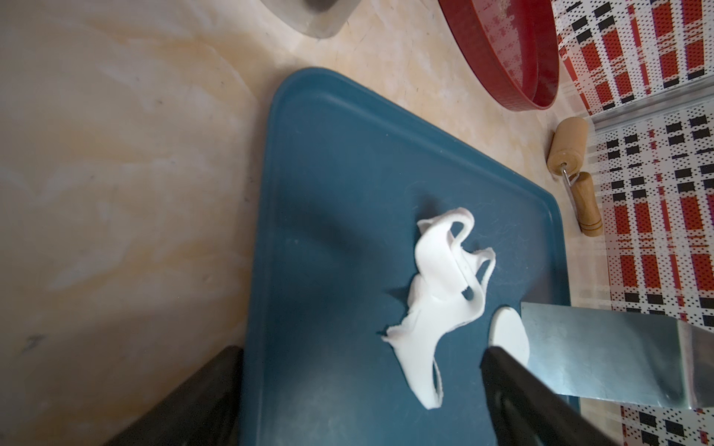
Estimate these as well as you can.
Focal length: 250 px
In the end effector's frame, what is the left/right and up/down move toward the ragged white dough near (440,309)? 5.0 centimeters right / 3.0 centimeters down
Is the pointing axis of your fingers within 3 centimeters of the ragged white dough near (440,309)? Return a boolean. false
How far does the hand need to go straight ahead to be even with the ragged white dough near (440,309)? 5.5 centimeters
